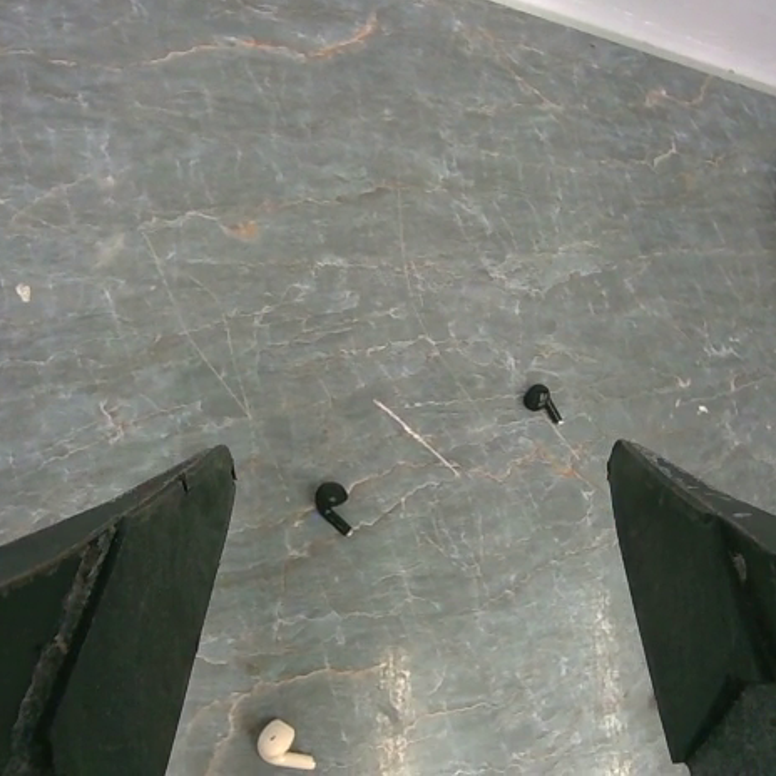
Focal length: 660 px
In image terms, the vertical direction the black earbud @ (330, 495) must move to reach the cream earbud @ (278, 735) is down.
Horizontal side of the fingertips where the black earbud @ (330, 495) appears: left
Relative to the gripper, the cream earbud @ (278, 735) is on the left.
